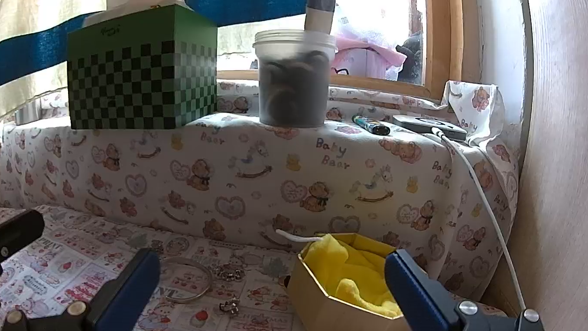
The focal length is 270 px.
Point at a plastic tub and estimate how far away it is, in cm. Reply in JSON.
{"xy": [295, 60], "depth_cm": 25.3}
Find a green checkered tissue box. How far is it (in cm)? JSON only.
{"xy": [139, 70], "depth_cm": 23.6}
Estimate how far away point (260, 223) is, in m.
0.30
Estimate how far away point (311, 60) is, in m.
0.25
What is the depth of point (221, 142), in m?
0.28
